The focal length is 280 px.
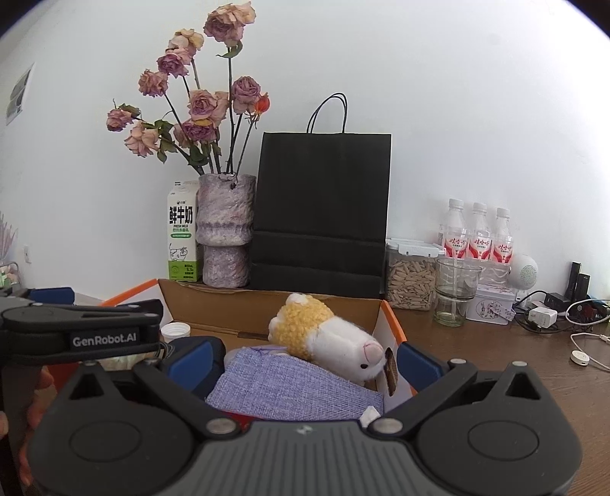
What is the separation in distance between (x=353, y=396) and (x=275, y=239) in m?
0.379

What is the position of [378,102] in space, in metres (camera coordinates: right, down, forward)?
(0.163, -0.390, 0.537)

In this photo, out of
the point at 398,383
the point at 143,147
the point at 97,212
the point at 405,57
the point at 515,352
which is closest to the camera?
the point at 398,383

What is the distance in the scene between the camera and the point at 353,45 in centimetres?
50.7

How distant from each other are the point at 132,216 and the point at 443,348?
85.5 cm

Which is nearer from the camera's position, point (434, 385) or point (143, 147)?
point (434, 385)

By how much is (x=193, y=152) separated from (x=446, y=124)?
56.0cm

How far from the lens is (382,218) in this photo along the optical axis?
1.588 feet

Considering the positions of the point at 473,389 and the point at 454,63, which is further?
the point at 454,63

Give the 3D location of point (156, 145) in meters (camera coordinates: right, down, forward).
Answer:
(-0.300, -0.261, 0.469)

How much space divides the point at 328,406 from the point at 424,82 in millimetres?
674

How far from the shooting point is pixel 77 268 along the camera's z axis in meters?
0.838

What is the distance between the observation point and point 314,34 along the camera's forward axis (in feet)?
1.689

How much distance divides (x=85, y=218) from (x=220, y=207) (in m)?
0.664

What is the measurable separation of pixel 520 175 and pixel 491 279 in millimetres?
271

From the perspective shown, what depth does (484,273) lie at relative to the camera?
53.2 cm

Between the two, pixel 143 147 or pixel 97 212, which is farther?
pixel 97 212

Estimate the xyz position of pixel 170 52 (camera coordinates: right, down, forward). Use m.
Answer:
(-0.241, -0.399, 0.344)

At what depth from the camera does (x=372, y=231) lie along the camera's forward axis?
0.496 metres

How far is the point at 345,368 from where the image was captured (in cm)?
25.3

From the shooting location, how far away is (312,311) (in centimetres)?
26.9

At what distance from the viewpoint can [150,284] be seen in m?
0.366

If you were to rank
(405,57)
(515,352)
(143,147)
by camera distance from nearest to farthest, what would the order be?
(515,352), (143,147), (405,57)
